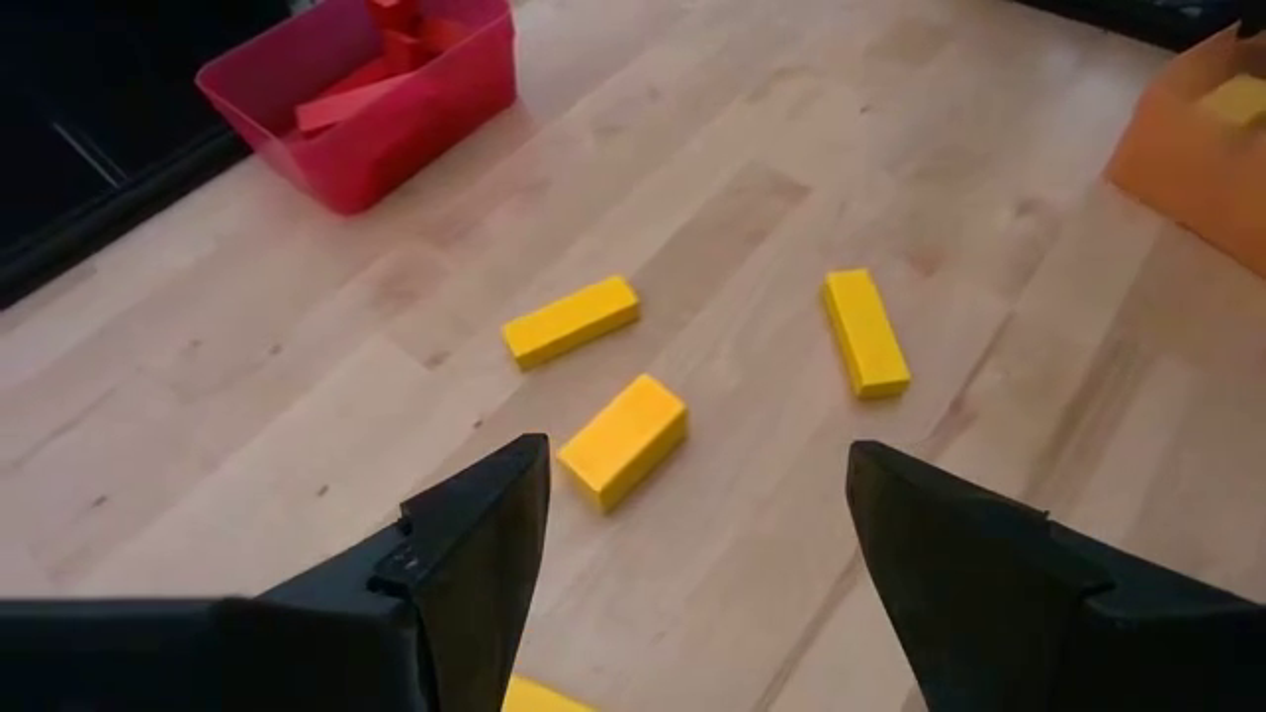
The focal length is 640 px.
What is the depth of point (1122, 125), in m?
0.441
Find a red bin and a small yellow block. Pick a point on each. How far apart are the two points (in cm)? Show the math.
Red bin: at (349, 165), depth ≈ 40.1 cm
Small yellow block: at (851, 293), depth ≈ 35.3 cm
Difference across the image ≈ 31.2 cm
Depth difference = 40.1 − 35.3 = 4.8 cm
Distance = √(difference across the image² + depth difference²) = √(31.2² + 4.8²) = 31.6 cm
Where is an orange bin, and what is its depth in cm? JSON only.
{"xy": [1189, 161], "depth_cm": 36.1}
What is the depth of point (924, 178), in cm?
42.1
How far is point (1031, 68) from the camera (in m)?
0.479
